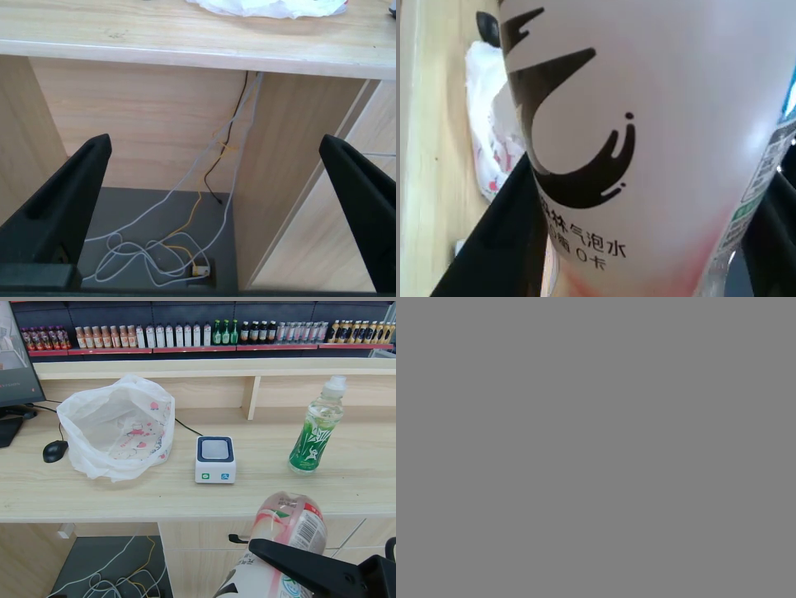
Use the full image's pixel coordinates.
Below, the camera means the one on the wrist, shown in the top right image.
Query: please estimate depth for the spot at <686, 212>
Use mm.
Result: 68 mm.
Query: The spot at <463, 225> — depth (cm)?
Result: The camera is 44 cm from the spot at <463, 225>.
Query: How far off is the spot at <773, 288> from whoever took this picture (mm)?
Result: Maybe 81 mm.
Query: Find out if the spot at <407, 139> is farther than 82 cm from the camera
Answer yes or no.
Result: no
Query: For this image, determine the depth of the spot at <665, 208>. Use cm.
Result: Approximately 7 cm.
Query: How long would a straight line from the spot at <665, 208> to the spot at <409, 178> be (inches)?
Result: approx 13 in
